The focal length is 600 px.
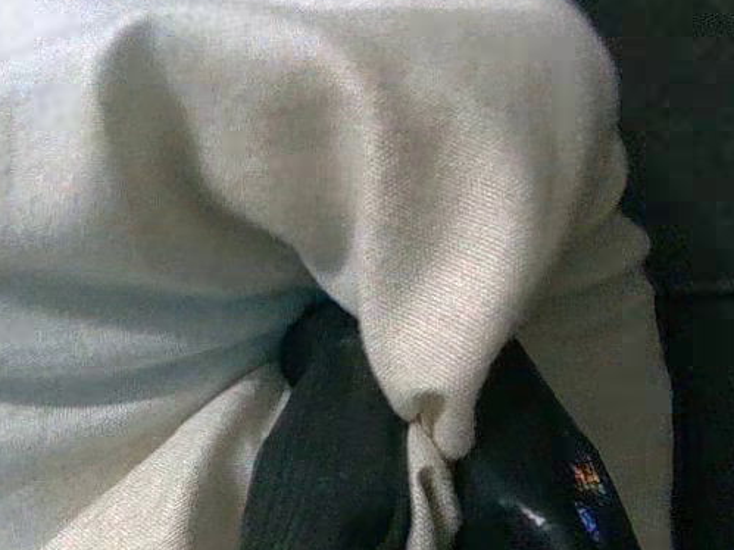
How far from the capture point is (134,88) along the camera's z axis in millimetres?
61

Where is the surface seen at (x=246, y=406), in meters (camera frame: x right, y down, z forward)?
(-0.018, 0.019, 0.087)

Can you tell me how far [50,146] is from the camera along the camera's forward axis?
0.063 meters

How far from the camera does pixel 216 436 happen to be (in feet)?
0.270

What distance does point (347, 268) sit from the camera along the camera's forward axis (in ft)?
0.217

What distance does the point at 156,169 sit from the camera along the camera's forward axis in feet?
0.208

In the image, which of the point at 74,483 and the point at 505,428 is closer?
the point at 505,428

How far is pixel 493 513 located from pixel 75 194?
0.054 meters

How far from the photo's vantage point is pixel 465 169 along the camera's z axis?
0.060 meters

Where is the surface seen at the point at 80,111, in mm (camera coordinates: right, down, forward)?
(-29, -17, 61)

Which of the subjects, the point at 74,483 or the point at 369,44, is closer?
the point at 369,44

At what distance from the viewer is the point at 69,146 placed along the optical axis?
6.2 centimetres

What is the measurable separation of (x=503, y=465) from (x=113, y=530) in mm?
51

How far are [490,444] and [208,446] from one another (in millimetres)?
40

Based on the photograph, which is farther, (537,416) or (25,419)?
(25,419)

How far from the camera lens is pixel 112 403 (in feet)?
0.284

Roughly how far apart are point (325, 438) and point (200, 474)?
0.025m

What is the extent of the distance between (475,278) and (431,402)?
0.014 meters

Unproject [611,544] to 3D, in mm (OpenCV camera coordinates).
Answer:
(24, 26, 58)

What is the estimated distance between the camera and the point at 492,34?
69 millimetres
